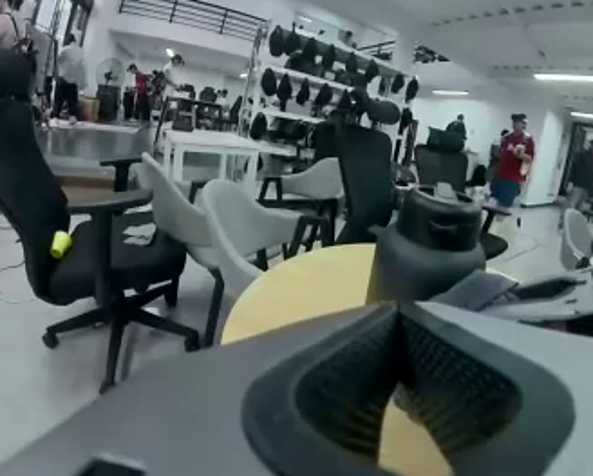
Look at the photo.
The distance of the surface at (x=259, y=212) from the surface at (x=536, y=62) is about 5.411 m.
The estimated depth of the surface at (x=257, y=214) from the camera is 1.017 m.
Out of the surface at (x=536, y=62) and the surface at (x=264, y=292), closest to the camera is the surface at (x=264, y=292).
